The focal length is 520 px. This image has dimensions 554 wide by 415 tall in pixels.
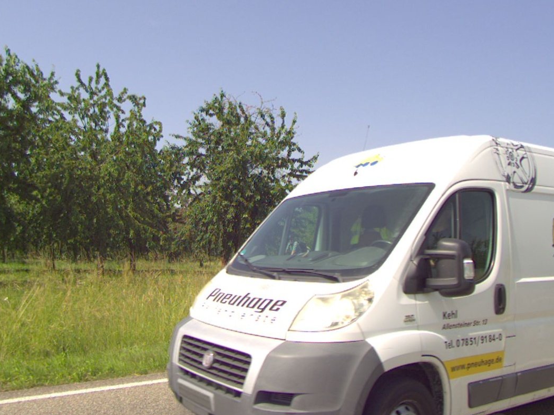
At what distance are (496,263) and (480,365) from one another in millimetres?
771

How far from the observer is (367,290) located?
4610 millimetres

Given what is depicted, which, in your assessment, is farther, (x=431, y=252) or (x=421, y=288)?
(x=431, y=252)

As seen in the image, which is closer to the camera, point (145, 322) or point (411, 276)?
point (411, 276)

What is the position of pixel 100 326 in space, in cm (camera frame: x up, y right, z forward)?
(-191, -294, 827)

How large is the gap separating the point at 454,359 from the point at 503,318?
626mm

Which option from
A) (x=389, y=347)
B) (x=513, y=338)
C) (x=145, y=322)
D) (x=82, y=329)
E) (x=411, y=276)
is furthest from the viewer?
(x=145, y=322)

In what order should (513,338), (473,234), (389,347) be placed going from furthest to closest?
(473,234) > (513,338) > (389,347)

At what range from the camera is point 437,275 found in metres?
4.40

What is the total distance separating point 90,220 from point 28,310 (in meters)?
8.43

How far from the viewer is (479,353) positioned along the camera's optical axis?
13.2ft

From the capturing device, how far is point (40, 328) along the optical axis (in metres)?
8.28

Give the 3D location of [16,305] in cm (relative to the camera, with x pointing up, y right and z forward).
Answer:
(-174, -486, 905)

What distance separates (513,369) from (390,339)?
1.04 m

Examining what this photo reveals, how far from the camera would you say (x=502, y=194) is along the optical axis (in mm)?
4860

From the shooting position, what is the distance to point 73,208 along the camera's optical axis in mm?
15207

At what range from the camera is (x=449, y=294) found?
4238 mm

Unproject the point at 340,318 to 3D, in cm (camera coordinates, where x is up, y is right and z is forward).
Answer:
(-93, 54, 457)

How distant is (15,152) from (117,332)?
28.5 ft

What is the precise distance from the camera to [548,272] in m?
4.20

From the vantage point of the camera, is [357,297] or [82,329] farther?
[82,329]

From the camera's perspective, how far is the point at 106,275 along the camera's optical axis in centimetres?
1061

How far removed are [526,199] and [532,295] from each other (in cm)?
78
